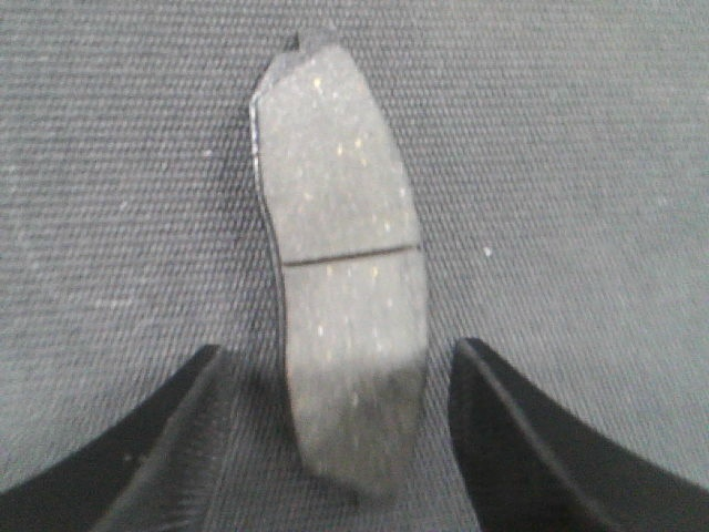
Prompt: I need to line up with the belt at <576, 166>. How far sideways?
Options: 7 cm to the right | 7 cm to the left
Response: 7 cm to the right

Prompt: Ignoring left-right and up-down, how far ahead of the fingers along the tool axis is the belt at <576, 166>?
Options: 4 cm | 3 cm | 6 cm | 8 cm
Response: 6 cm

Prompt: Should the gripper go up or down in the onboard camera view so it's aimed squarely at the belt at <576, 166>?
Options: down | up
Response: up

